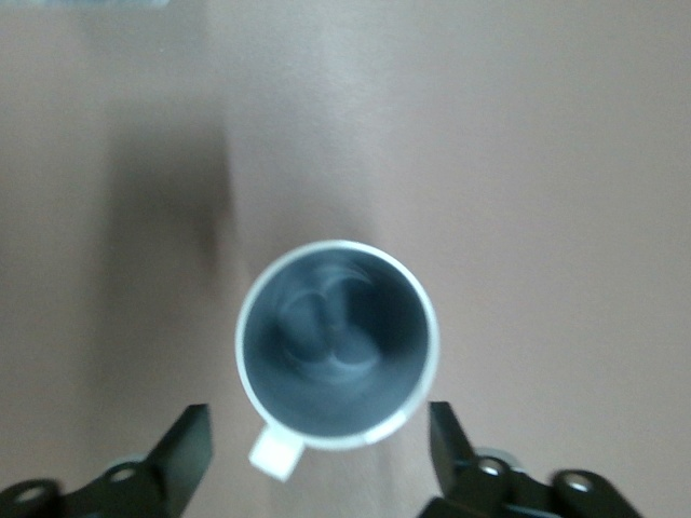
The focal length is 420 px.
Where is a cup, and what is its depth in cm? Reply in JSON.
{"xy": [337, 335], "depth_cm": 24.6}
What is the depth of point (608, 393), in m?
0.266
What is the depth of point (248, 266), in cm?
26.1
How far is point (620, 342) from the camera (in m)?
0.268
